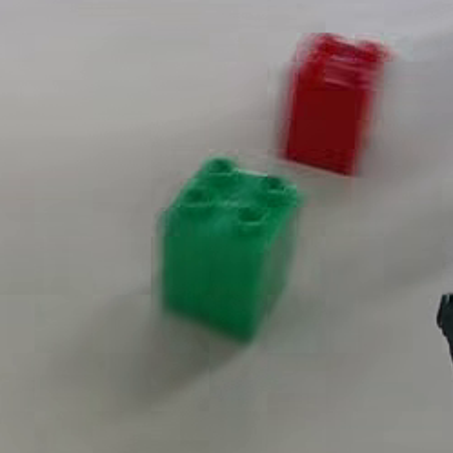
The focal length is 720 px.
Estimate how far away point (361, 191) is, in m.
0.27
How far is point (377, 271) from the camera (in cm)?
23.3
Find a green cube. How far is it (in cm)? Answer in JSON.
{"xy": [230, 224], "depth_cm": 19.9}
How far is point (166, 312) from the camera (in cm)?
22.2
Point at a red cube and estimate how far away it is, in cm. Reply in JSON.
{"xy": [339, 73], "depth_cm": 26.0}
